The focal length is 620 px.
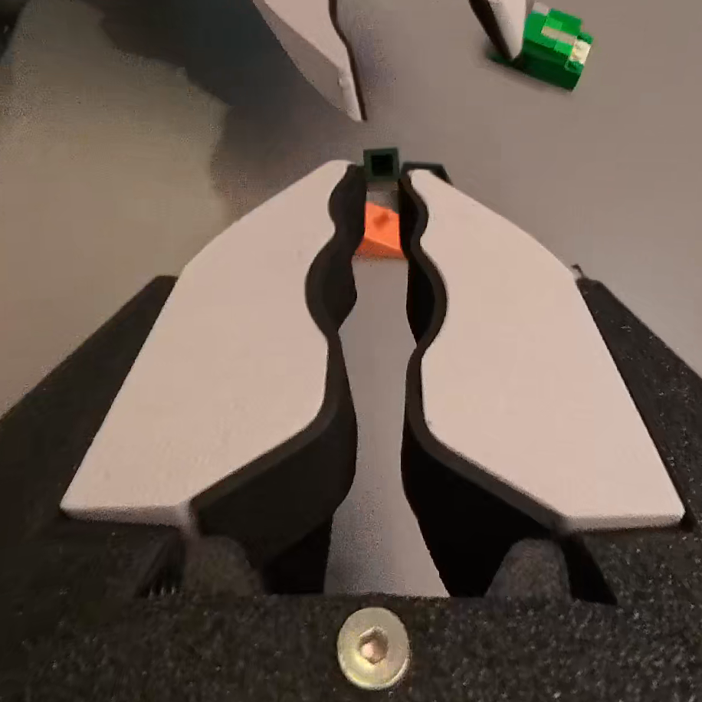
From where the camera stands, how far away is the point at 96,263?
0.20 meters

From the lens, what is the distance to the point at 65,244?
0.20 meters

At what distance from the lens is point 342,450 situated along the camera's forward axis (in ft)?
0.27

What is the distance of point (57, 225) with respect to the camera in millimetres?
203

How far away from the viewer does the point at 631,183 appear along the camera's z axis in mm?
238

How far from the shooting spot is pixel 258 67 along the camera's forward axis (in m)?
0.24

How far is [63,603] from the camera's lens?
63 millimetres

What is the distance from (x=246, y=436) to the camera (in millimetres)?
75

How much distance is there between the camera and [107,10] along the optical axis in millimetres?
248

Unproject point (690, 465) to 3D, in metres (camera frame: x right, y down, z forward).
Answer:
(0.038, 0.011, 0.071)
